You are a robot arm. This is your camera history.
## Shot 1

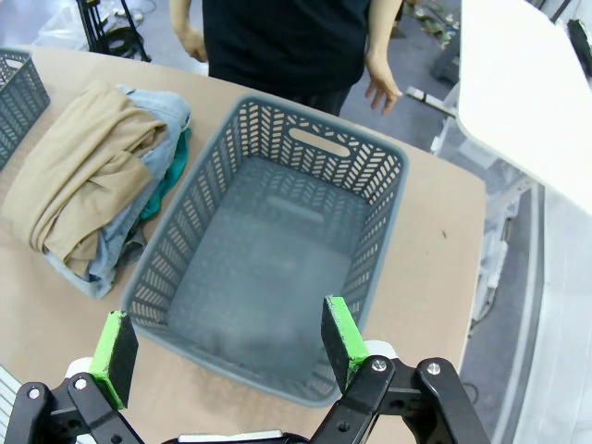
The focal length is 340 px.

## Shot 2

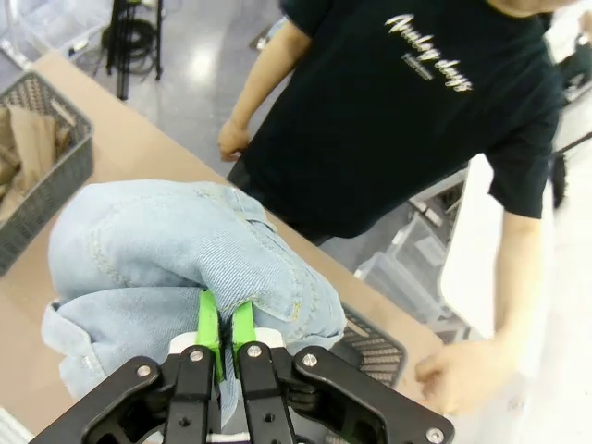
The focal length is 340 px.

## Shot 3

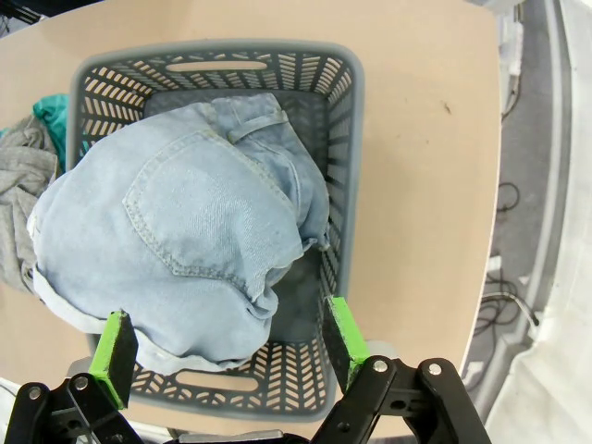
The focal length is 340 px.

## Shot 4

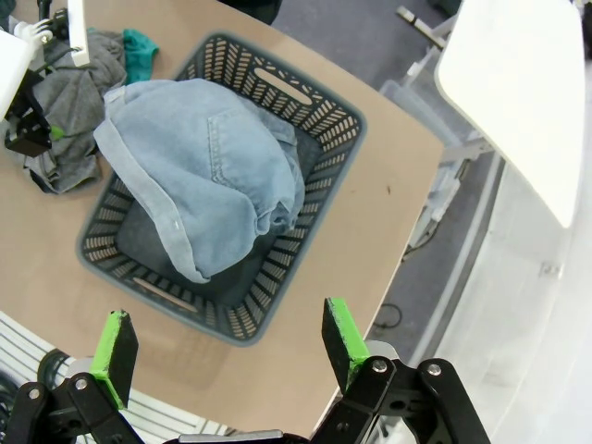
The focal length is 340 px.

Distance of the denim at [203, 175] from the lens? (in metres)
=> 0.309 m
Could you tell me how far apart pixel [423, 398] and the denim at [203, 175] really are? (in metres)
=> 0.275 m
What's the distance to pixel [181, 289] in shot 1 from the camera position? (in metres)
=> 0.412 m
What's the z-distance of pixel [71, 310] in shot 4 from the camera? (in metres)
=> 0.392 m
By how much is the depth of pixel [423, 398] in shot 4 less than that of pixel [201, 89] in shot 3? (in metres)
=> 0.227 m
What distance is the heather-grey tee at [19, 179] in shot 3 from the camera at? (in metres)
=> 0.282 m
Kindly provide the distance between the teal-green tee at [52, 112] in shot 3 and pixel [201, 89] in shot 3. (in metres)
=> 0.197 m
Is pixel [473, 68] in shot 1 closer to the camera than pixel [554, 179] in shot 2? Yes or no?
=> Yes
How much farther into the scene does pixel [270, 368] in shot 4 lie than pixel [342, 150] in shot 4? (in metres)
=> 0.069 m
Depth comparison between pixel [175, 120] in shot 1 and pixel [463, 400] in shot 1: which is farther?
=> Pixel [175, 120] in shot 1
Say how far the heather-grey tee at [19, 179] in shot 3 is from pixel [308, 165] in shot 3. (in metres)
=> 0.320 m
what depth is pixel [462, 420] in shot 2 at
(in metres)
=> 1.474 m
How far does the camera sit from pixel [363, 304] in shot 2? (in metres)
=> 0.670 m
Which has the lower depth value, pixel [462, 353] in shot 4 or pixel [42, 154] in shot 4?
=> Pixel [42, 154] in shot 4
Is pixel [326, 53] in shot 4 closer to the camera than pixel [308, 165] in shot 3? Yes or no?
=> No
